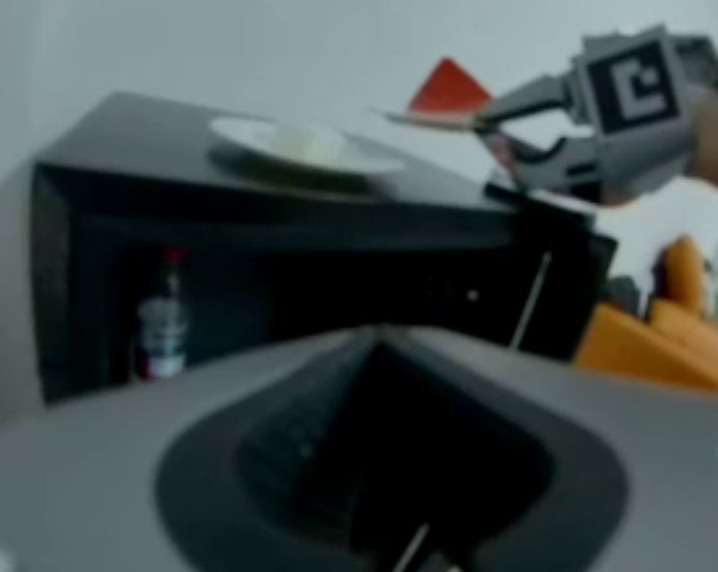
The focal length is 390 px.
Query: Of the spot at column 451, row 209 and the bottle at column 165, row 318, which has the smaller depth?
Result: The spot at column 451, row 209
Query: Of the spot at column 287, row 29 and the spot at column 456, row 79, which has the smaller depth?
Result: The spot at column 456, row 79
Query: Of the spot at column 149, row 365 and the spot at column 277, row 198, which has the smaller depth?
Result: The spot at column 277, row 198
Query: Of the spot at column 495, row 9 and the spot at column 688, row 261, which has the smaller depth?
Result: The spot at column 495, row 9
Query: I want to know how far the spot at column 277, row 198 is from the bottle at column 165, row 318. Report lengths in inches.
Result: About 13.7 inches
Query: Straight-line distance, the spot at column 456, row 79 to the spot at column 149, row 365 (inches)?
Result: About 18.8 inches
